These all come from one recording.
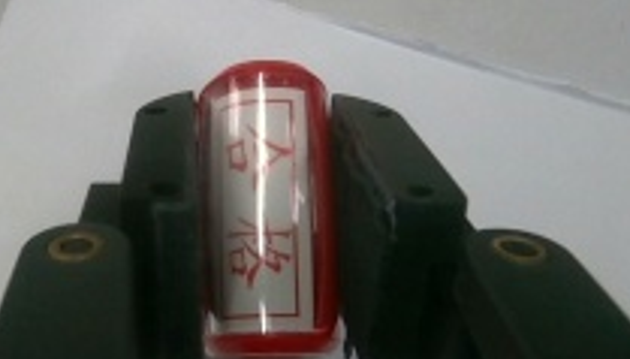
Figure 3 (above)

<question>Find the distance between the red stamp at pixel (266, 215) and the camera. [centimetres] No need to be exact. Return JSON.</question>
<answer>{"value_cm": 10}</answer>
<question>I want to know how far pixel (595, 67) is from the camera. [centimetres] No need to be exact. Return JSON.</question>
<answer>{"value_cm": 16}</answer>
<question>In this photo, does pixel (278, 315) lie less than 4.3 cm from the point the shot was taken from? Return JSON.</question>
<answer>{"value": false}</answer>
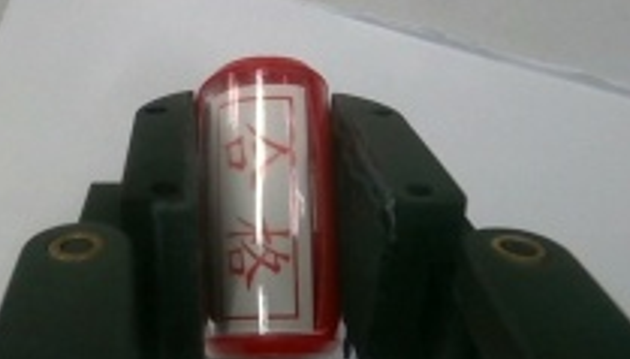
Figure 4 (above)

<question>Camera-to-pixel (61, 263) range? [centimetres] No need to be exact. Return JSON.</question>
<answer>{"value_cm": 7}</answer>
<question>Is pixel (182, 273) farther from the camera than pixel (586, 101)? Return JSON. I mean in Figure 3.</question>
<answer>{"value": false}</answer>
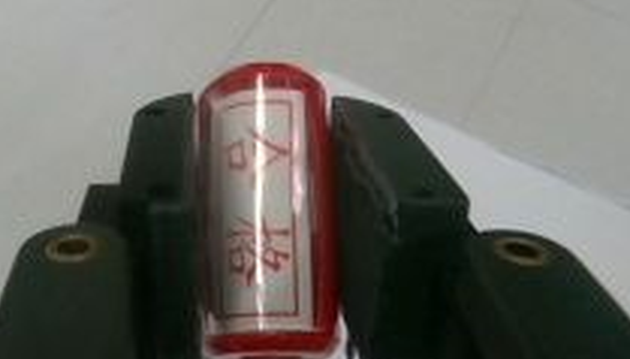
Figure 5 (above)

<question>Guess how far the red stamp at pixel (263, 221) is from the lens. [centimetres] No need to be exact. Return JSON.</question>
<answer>{"value_cm": 10}</answer>
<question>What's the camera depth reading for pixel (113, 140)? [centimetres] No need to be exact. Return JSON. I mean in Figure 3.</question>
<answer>{"value_cm": 14}</answer>
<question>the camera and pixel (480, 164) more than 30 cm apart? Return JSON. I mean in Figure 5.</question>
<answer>{"value": false}</answer>
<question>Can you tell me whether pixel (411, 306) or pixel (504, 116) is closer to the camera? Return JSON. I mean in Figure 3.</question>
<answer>{"value": "pixel (411, 306)"}</answer>
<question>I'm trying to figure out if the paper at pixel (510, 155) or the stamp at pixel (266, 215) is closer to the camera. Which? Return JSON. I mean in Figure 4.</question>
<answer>{"value": "stamp"}</answer>
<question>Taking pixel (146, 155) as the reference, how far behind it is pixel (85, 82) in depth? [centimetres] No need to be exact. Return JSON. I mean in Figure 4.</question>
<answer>{"value_cm": 4}</answer>
